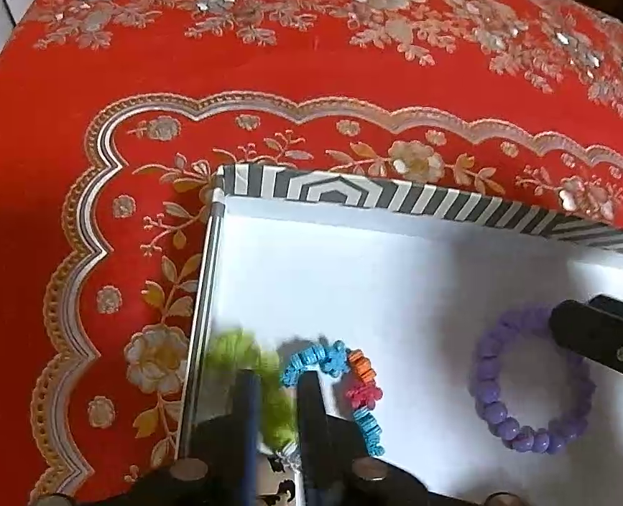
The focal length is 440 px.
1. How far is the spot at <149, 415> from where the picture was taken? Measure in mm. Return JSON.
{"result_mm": 146}
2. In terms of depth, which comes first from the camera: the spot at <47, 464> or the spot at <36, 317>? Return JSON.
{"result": "spot at <47, 464>"}
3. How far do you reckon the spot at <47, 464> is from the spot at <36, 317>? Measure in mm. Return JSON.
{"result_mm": 60}
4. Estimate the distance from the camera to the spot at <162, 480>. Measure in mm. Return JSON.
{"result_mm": 71}
